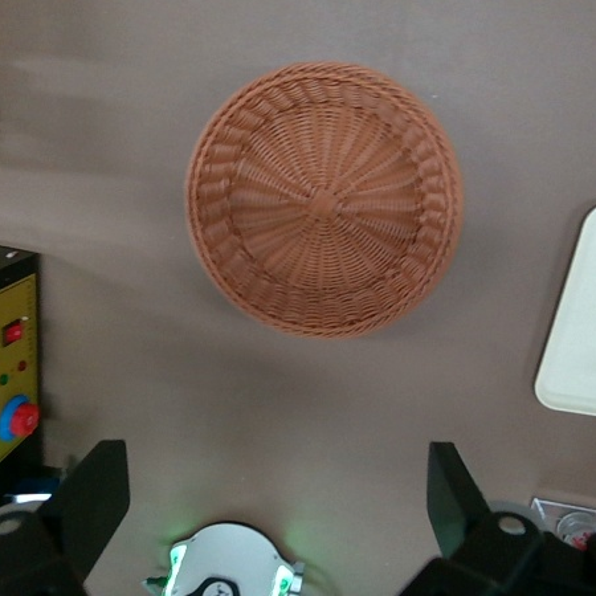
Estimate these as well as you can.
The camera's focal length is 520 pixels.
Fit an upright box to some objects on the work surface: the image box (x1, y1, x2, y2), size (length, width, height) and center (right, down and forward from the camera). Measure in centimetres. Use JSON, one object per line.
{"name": "brown wicker basket", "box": [187, 62, 462, 338], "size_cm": [28.3, 28.2, 6.0], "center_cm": [2.8, -10.0, 56.3]}

